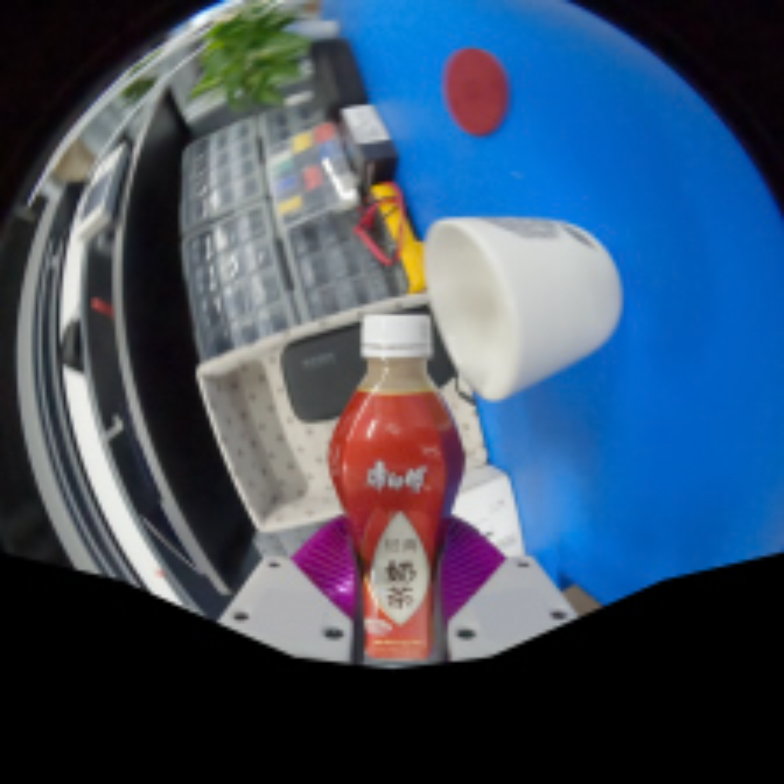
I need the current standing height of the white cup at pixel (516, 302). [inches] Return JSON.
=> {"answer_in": 3.4}
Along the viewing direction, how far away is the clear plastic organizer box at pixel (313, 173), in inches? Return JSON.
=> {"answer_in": 15.2}
